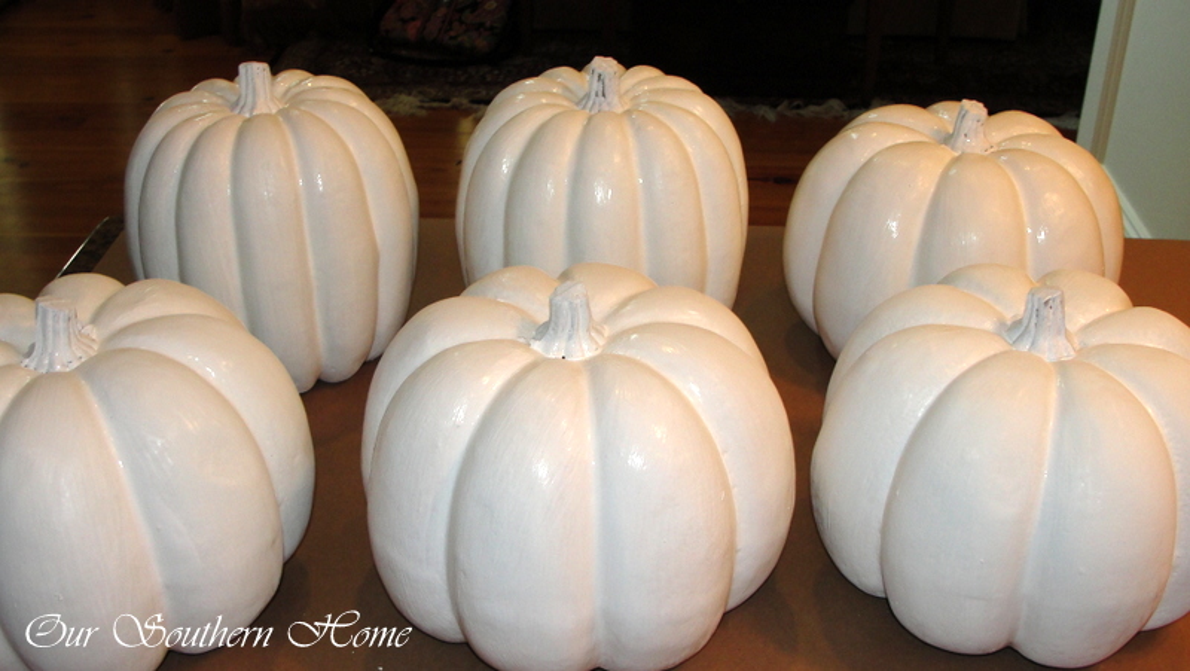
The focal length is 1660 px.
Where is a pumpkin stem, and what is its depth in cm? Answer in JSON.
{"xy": [568, 326], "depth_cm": 92.9}
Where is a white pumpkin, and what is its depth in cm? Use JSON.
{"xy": [940, 209], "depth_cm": 112.6}
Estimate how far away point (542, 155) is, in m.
1.168
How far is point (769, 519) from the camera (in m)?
0.946
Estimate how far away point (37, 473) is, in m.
0.873
